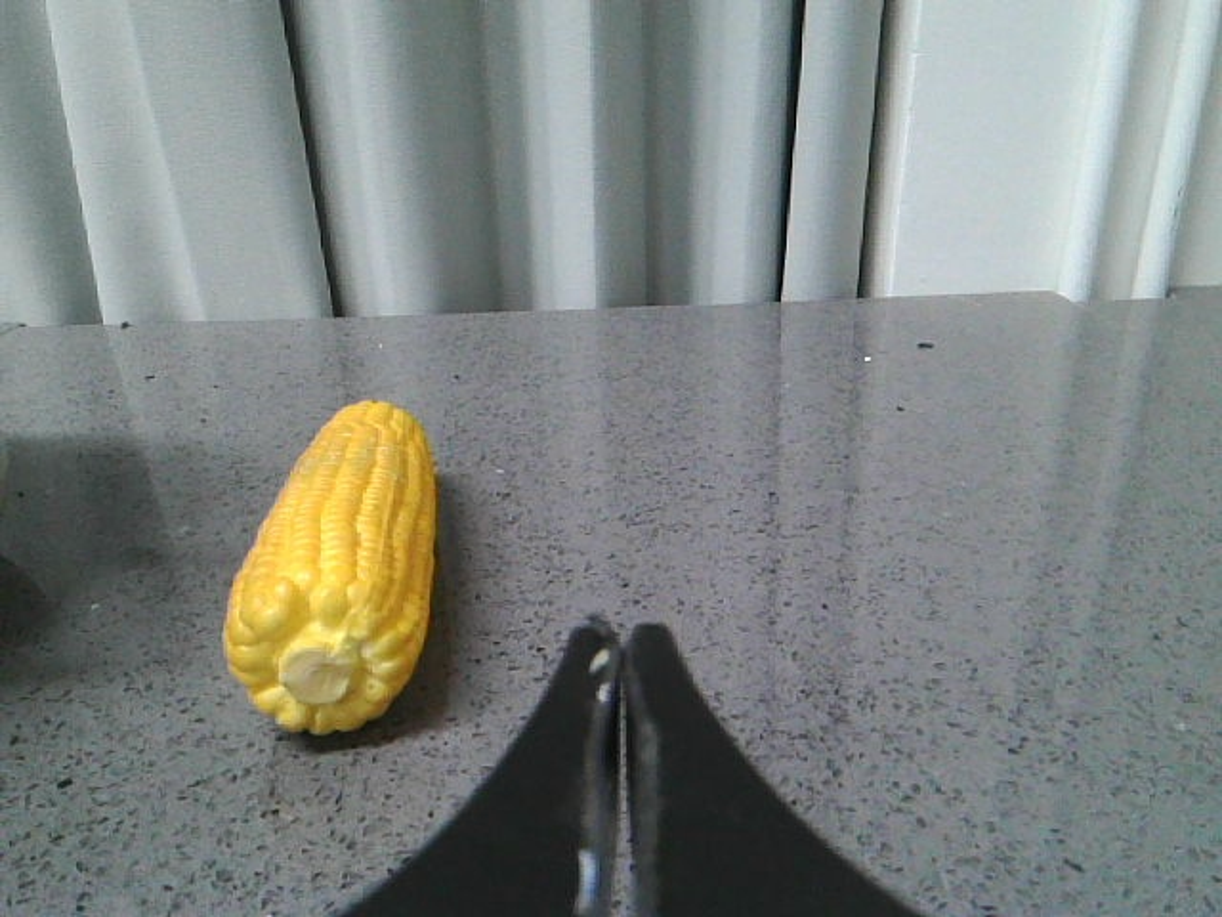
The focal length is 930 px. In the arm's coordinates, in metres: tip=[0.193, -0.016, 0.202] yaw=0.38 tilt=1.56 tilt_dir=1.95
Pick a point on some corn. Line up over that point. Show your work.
Corn: pixel (335, 562)
Going straight down, the gripper lands: below the image
Gap right in the image ≈ -0.072 m
Gap up in the image ≈ 0.109 m
Image right, in the arm's axes = (cos(yaw), sin(yaw)) = (cos(0.38), sin(0.38)) = (0.929, 0.371)
Image up, in the arm's axes = (-sin(yaw), cos(yaw)) = (-0.371, 0.929)
Move = gap right × image right + gap up × image up = -0.072 × (0.929, 0.371) + 0.109 × (-0.371, 0.929) = (-0.107, 0.075) m
Goal = tip + move = (0.193, -0.016) + (-0.107, 0.075) = (0.086, 0.059) m
Length of the move = √((-0.107)² + 0.075²) = 0.131 m
Already lined up (within 0.02 m)? 0.131 ≥ 0.02, so no
